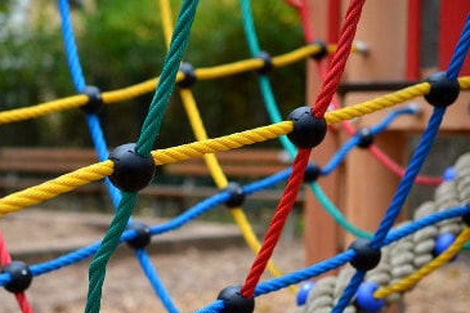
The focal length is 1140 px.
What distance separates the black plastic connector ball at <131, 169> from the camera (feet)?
Approximately 4.3ft.
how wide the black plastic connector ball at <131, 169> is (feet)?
Approximately 0.2ft.
